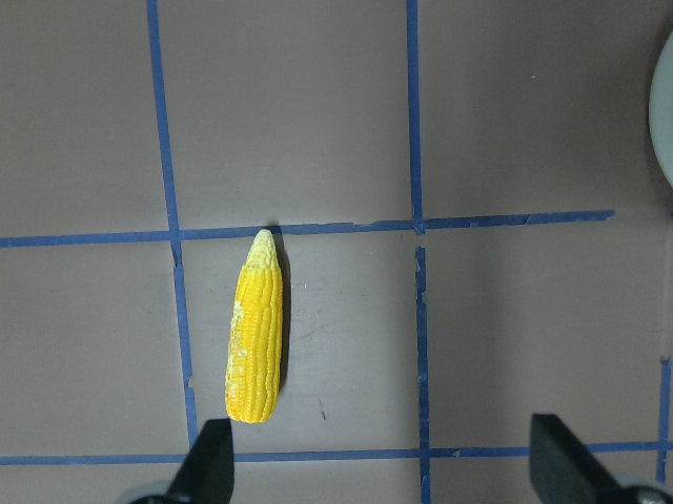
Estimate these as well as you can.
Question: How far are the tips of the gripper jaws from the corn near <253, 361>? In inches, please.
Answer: 11.9 in

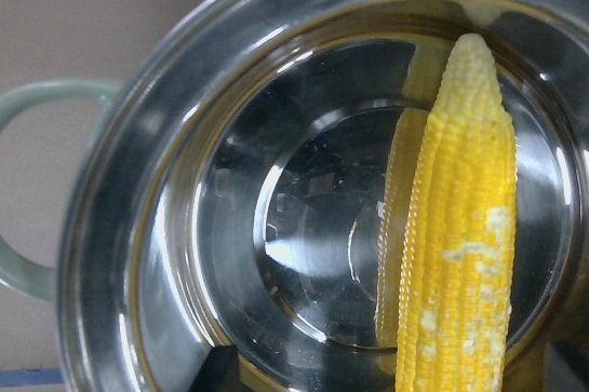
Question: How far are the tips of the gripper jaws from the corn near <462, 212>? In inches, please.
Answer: 3.0 in

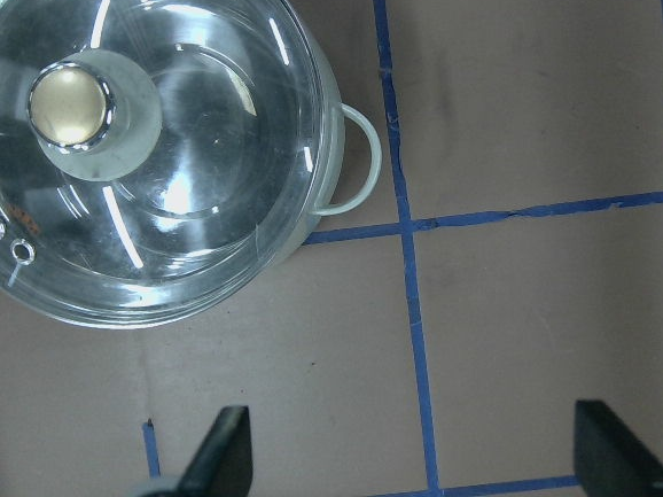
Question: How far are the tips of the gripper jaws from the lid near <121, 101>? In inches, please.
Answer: 8.3 in

